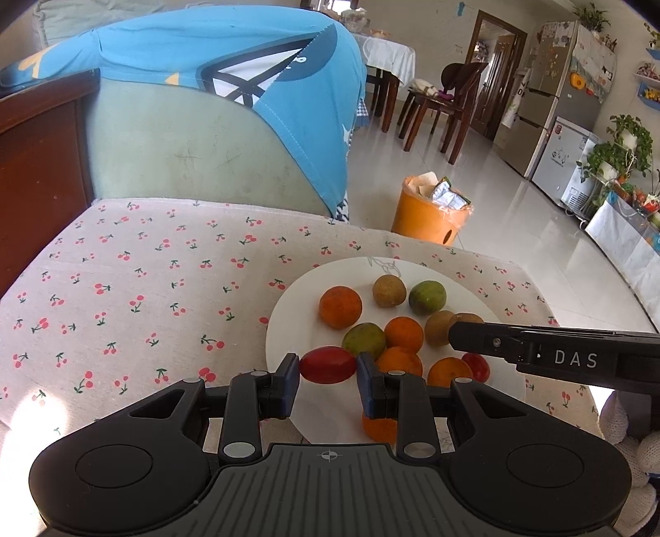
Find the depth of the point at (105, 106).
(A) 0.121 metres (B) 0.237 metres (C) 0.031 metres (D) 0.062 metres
B
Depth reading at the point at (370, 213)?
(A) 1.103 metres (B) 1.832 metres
A
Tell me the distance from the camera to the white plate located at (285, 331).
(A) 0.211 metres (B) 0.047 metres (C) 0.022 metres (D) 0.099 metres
A
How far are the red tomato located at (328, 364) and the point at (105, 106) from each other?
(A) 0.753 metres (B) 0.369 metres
B
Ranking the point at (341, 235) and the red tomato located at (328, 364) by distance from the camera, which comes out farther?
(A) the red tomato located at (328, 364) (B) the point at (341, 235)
B
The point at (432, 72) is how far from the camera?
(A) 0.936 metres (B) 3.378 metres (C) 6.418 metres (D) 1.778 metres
B
